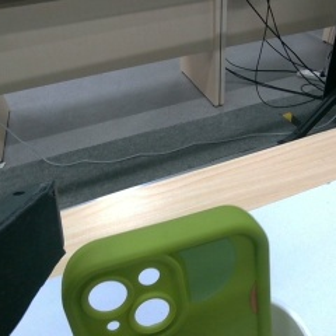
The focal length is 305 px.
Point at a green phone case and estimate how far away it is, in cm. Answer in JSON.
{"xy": [182, 279], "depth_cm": 10.8}
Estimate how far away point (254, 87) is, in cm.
190.2
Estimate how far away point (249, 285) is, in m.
0.12
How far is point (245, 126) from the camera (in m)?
1.60
